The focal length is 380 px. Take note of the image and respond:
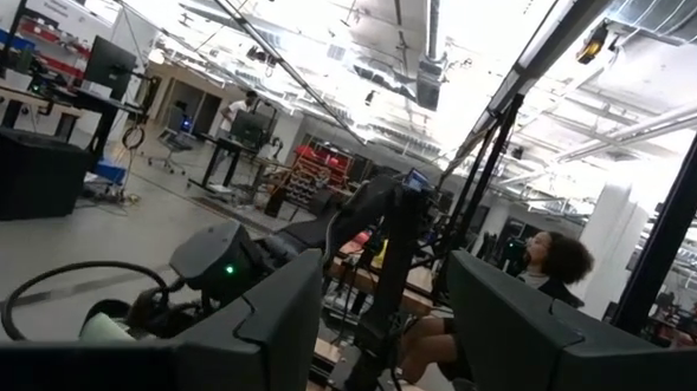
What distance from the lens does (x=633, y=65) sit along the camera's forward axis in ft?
10.59

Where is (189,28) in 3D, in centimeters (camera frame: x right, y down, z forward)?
(-226.3, -238.2, 553.6)

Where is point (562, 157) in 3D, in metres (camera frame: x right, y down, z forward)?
(2.893, -0.511, 5.092)

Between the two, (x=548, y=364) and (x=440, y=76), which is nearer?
(x=548, y=364)

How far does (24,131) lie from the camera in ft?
10.51

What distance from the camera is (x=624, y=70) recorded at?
334.6 cm

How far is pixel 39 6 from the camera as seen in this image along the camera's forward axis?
4380 mm

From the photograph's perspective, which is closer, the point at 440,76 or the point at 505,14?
the point at 505,14

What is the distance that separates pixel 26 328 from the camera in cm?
186.9

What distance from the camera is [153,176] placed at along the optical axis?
18.741ft

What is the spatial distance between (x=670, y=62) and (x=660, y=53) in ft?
0.44

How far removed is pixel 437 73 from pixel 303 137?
7.491ft

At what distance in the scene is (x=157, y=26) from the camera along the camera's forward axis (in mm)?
5335

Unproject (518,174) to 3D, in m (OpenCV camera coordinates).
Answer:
(2.427, -0.303, 5.394)

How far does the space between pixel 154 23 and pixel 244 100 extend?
4.990 feet

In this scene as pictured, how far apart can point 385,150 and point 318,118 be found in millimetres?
1113

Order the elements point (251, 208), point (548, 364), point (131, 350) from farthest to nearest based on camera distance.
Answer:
point (251, 208) → point (548, 364) → point (131, 350)

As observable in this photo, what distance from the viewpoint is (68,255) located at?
2729 mm

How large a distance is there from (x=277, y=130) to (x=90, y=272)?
369.1 cm

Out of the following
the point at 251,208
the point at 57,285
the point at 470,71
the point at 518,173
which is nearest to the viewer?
the point at 57,285

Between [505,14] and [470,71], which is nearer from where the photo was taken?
[505,14]

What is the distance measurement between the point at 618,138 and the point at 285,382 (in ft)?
17.19

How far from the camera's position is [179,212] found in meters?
4.87
